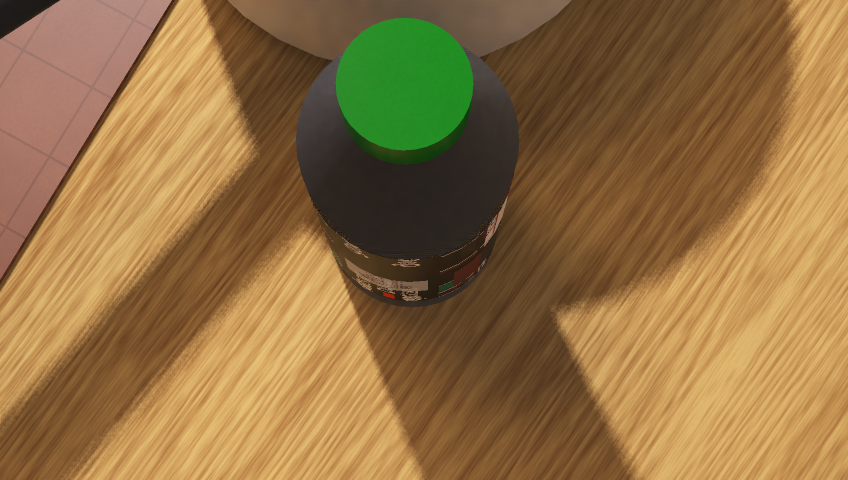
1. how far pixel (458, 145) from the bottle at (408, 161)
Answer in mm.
17 mm
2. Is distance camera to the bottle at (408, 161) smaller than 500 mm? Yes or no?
Yes
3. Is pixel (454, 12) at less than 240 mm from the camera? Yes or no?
No
